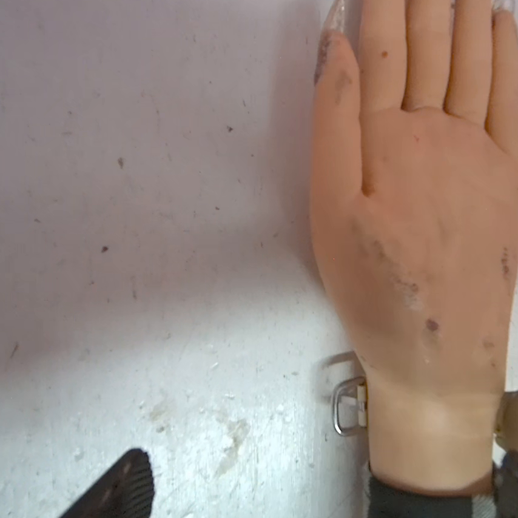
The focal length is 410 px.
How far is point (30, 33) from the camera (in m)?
0.111
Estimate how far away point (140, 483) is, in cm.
9.0
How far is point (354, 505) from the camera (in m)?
0.171
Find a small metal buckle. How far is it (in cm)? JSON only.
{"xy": [349, 389], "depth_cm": 16.5}
